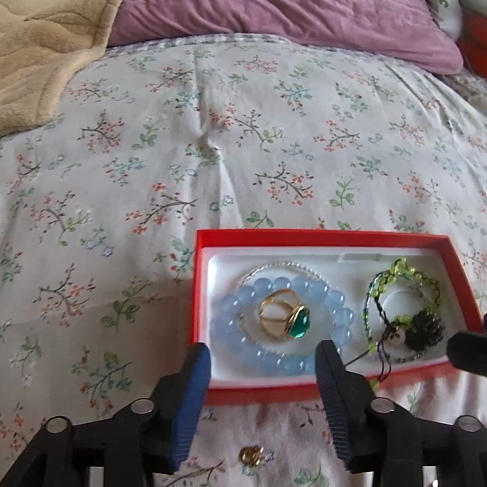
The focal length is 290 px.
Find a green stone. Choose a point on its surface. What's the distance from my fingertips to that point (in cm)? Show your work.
Where the fingertips would meet: at (265, 344), depth ≈ 13.1 cm
Green stone: at (297, 325), depth ≈ 15.2 cm
Forward = object depth - fingertip depth = 15.2 - 13.1 = 2.1 cm
Right of the fingertips ≈ 1.7 cm
Down from the fingertips ≈ -0.5 cm
Straight-line distance = sqrt(forward^2 + right^2 + down^2) = sqrt(2.1^2 + 1.7^2 + (-0.5)^2) = 2.7 cm
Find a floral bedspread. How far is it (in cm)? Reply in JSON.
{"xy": [74, 219], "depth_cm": 22.0}
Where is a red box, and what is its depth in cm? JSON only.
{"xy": [206, 238], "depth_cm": 17.2}
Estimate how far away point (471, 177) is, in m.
0.313
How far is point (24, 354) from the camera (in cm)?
16.1
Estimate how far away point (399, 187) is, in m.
0.285
